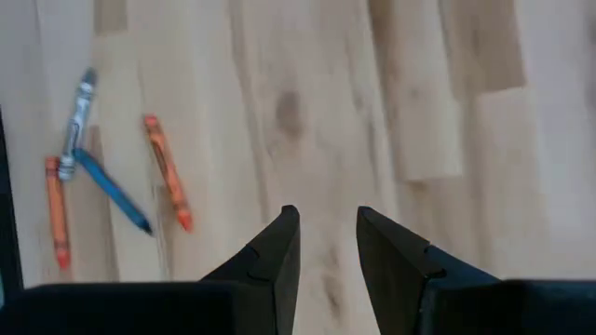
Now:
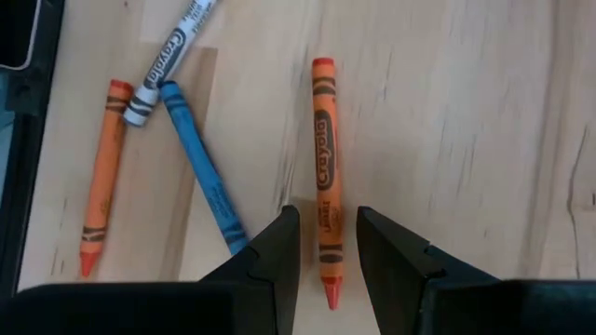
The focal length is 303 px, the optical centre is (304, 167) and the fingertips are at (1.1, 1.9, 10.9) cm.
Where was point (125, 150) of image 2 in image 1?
[65, 196]
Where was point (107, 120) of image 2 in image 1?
[49, 182]
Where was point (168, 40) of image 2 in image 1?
[69, 127]
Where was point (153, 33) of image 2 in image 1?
[60, 124]
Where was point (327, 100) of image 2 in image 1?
[155, 137]
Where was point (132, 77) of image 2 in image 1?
[56, 153]
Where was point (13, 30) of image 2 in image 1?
out of view
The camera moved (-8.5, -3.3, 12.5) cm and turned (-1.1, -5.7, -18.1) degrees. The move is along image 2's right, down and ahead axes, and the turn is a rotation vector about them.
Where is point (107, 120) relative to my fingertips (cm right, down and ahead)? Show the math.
Match in image 1: (49, 182)
Lens distortion: small, but the point shifts too little to triangulate reliably
Depth: about 13.6 cm
Right of the camera = (x - centre x) * depth / focal length = (107 - 304) * 13.6 / 303 = -8.8 cm
Down from the camera = (y - centre y) * depth / focal length = (120 - 167) * 13.6 / 303 = -2.1 cm
Offset = (right, down, depth) - fingertips = (-8.8, -2.1, 13.6) - (1.1, 1.9, 10.9) = (-9.9, -4.0, 2.7) cm
Between the fingers? no
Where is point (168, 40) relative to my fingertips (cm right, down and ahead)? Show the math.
Match in image 1: (69, 127)
Lens distortion: small, but the point shifts too little to triangulate reliably
Depth: about 13.0 cm
Right of the camera = (x - centre x) * depth / focal length = (168 - 304) * 13.0 / 303 = -5.8 cm
Down from the camera = (y - centre y) * depth / focal length = (40 - 167) * 13.0 / 303 = -5.4 cm
Offset = (right, down, depth) - fingertips = (-5.8, -5.4, 13.0) - (1.1, 1.9, 10.9) = (-6.9, -7.3, 2.1) cm
Between the fingers? no
